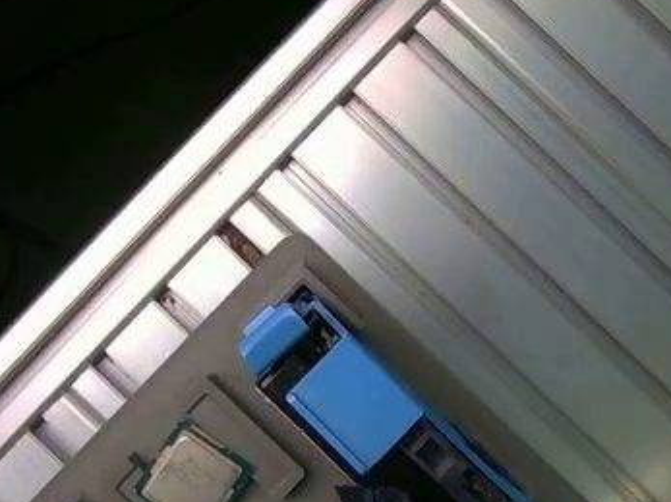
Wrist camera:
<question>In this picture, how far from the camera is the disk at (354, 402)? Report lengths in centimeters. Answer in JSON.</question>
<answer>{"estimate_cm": 18.0}</answer>
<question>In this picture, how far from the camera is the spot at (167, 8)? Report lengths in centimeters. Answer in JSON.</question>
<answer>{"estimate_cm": 113.5}</answer>
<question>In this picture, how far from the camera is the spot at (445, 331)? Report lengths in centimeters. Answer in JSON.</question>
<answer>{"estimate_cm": 34.0}</answer>
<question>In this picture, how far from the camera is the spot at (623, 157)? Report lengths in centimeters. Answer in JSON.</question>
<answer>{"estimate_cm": 34.2}</answer>
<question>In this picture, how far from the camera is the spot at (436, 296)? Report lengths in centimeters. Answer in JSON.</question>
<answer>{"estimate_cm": 34.1}</answer>
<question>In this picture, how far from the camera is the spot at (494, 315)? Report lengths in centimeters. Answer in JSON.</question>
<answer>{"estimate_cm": 34.0}</answer>
